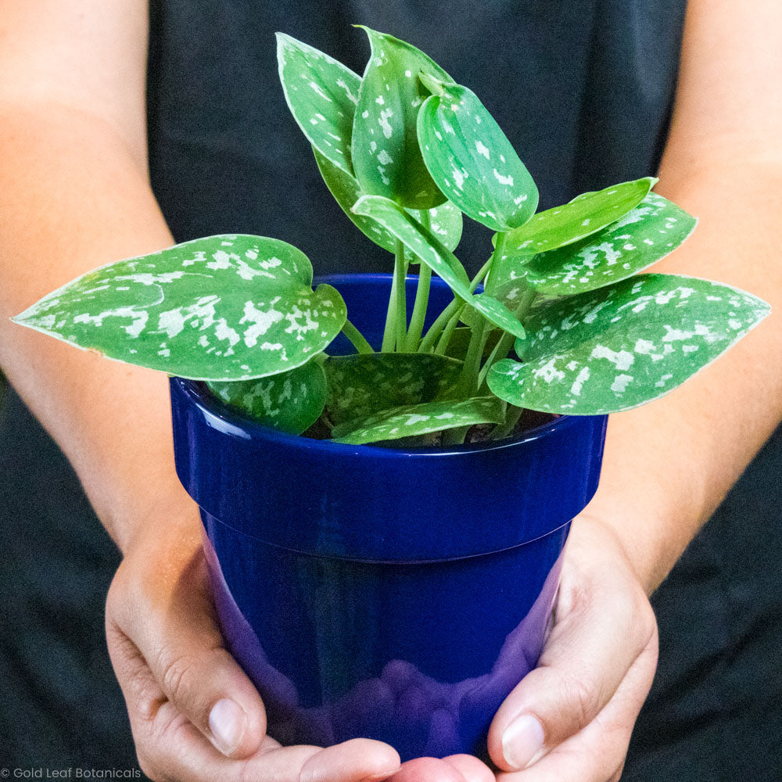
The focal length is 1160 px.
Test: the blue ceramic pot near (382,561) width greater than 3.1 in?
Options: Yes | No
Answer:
Yes
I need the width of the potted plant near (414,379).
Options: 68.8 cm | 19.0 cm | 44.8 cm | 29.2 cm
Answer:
19.0 cm
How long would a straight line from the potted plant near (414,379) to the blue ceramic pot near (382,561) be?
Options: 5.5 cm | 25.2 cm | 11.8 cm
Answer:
5.5 cm
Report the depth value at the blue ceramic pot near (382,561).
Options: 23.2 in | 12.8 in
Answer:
12.8 in
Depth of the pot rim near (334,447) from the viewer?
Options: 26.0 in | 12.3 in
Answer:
12.3 in
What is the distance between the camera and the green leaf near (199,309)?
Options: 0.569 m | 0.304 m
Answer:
0.304 m
